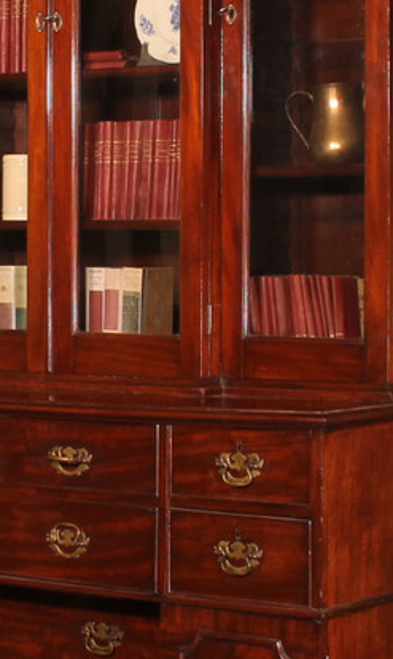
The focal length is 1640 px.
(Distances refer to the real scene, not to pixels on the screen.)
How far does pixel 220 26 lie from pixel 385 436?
2.46 feet

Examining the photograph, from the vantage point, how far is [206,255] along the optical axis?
2.79 m

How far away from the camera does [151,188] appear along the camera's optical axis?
9.36 ft

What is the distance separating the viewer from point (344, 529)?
8.35 feet

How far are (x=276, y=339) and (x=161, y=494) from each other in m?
0.33

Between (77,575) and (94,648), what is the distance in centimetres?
17

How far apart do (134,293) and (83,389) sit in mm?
189

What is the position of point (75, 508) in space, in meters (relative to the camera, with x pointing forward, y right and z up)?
(2.75, -0.20, -0.30)

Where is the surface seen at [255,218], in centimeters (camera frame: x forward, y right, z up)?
(277, 10, 19)

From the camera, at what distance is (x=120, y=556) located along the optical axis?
2.71 m

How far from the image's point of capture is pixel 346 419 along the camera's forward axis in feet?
8.25

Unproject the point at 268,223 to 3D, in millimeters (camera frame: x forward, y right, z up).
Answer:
(2766, 120, 178)

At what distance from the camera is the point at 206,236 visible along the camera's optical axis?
9.14 feet

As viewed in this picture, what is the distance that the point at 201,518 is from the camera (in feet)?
8.58

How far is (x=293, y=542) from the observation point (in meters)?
2.52

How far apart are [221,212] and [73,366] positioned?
39 cm

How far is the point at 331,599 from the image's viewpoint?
2.52 m

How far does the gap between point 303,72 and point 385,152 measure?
220mm
